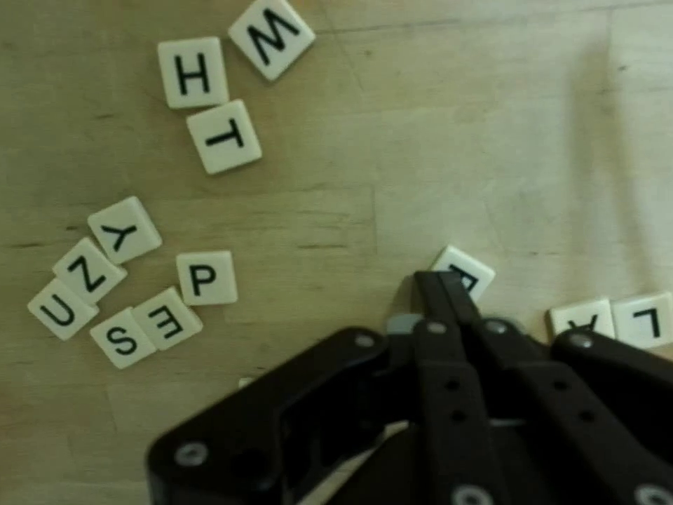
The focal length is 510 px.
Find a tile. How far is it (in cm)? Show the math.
Pixel: (578, 316)
Edge pixels: (549, 326), (612, 317)
Apparent size = sqrt((612 - 549)**2 + (326 - 317)**2) = 64 px
True size ~ 2.1 cm
Depth = focal length * true size / apparent size = 510 * 2.1 / 64 = 16.7 cm
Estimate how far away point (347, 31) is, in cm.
15.1
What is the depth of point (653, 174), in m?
0.16
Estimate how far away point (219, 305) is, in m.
0.18
